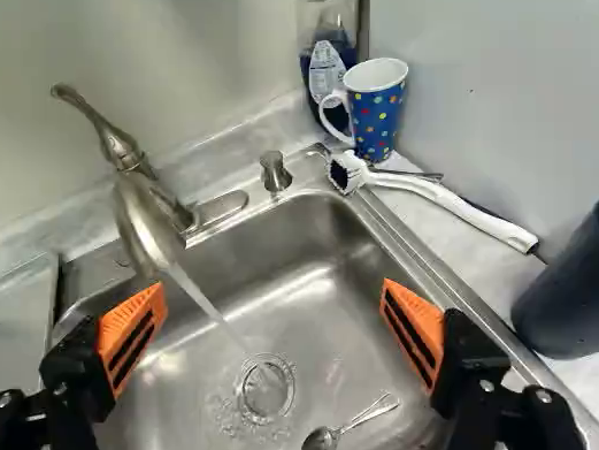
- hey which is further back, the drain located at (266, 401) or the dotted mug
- The drain
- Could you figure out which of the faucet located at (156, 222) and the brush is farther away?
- The brush
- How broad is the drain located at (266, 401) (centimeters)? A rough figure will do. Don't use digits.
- Eleven centimetres
